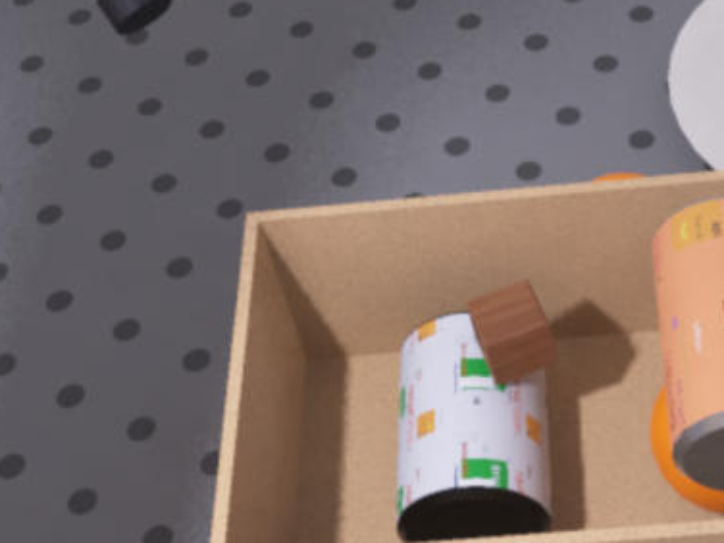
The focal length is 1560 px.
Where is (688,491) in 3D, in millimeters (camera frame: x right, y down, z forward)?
(154, 104, 727)

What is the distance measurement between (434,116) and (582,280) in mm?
210

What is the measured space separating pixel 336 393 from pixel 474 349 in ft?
0.384

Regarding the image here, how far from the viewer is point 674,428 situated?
2.135 ft

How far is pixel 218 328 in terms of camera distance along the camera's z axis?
0.900 m

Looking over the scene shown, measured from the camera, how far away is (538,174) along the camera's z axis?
93.2cm

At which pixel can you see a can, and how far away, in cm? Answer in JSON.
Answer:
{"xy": [468, 441], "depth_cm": 72.7}

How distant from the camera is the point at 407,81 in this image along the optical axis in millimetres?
1002

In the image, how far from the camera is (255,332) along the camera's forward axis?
2.477 feet

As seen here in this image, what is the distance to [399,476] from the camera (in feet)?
2.459

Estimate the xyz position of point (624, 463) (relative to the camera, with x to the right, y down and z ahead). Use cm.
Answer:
(13.4, 9.8, 79.0)

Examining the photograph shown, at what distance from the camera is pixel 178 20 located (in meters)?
1.080

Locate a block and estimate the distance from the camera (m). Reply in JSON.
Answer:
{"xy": [513, 332], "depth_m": 0.722}

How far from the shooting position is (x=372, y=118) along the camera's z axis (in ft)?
3.237
